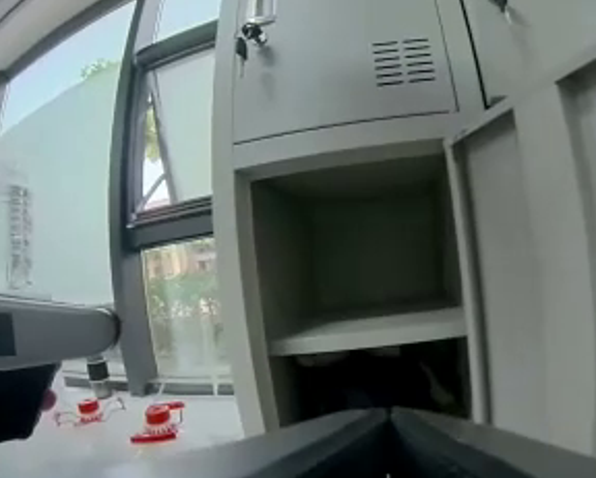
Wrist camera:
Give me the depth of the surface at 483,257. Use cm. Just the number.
27.1
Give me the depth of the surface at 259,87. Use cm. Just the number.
36.9
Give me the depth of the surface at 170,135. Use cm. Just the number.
141.0
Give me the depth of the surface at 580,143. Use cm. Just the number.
14.8
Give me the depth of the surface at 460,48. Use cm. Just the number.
29.4
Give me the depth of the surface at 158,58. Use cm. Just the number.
139.6
